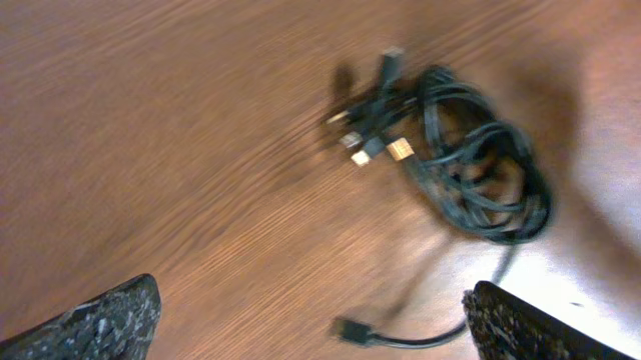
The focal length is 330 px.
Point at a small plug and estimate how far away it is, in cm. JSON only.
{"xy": [355, 333], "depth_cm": 22.7}
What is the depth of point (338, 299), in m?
0.24
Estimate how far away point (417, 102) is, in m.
0.26
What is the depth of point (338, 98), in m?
0.28
